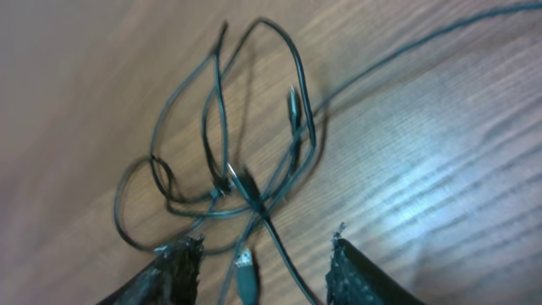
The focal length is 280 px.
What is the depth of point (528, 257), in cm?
13.5
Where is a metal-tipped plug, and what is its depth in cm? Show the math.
Location: (247, 275)
Edges: (236, 277), (257, 275)
Size in the image = √((257 - 236)² + (277 - 275)²) = 21 px
True size ≈ 1.7 cm
Depth = focal length · true size / size in the image = 280 · 1.7 / 21 = 22.7 cm
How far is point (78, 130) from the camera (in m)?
0.525
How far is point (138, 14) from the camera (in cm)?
50.0
